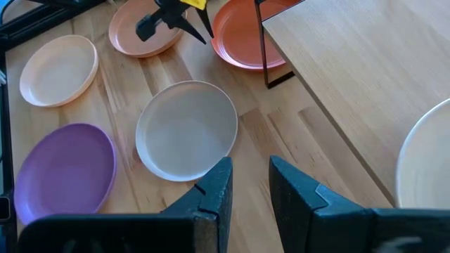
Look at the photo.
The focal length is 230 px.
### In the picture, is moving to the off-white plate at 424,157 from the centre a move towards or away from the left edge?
Away from.

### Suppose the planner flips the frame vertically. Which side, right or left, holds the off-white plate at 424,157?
Right.

